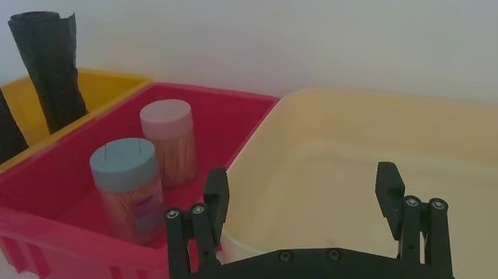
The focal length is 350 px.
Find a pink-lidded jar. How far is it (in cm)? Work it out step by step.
Pixel: (166, 118)
Edge pixels: (163, 100), (179, 184)
Size in pixels = √((179 - 163)² + (184 - 100)²) = 86 px
Actual size ≈ 9.0 cm
Depth = focal length · actual size / size in pixels = 350 · 9.0 / 86 = 36.6 cm
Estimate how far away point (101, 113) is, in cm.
37.3
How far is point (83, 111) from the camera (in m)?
0.434
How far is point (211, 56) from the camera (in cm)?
45.7
